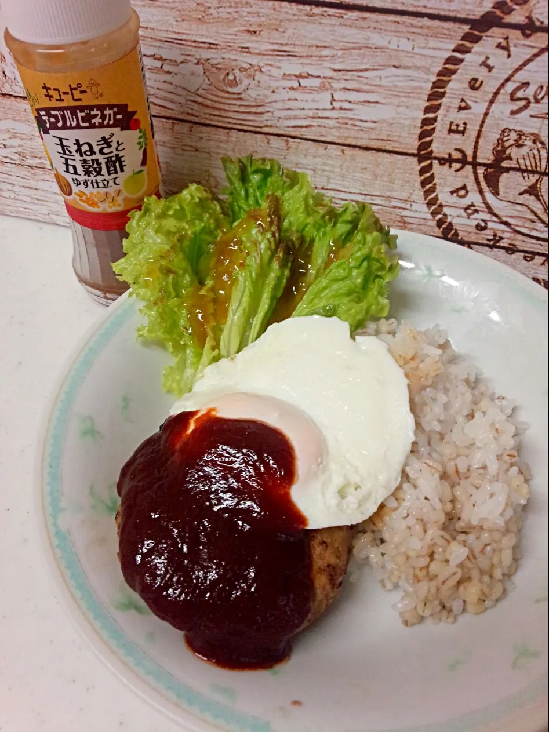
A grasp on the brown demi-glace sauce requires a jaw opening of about 64 mm.
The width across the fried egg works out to 77 mm.
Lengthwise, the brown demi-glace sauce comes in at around 92 mm.
